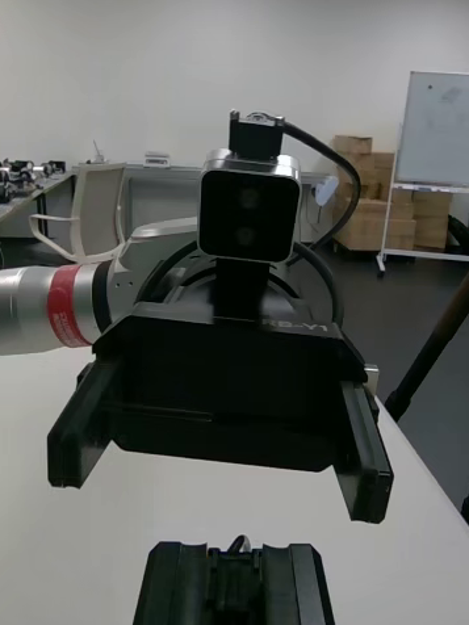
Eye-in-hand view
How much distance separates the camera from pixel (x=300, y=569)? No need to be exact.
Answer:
Estimated at 9 centimeters.
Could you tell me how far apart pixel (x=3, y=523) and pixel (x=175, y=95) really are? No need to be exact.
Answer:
They're about 480 centimeters apart.
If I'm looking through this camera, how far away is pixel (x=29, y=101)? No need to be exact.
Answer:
Looks like 474 centimeters.
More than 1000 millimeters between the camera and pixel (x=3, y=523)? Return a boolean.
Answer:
False
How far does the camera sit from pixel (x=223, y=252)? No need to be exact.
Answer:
Roughly 23 centimeters.
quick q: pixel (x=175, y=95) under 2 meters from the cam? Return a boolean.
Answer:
False
